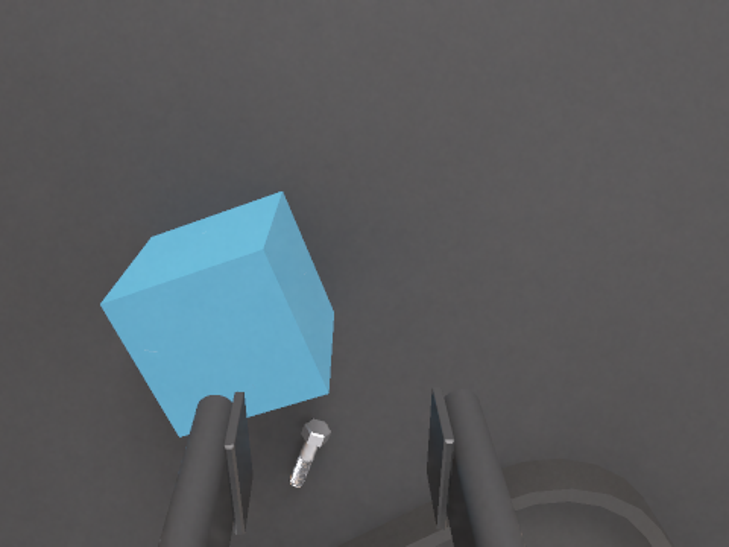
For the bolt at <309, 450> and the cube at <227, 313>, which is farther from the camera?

the bolt

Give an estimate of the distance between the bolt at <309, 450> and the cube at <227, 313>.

78 millimeters

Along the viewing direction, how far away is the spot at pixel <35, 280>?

185 millimeters

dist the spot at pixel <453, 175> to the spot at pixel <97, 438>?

144 millimeters

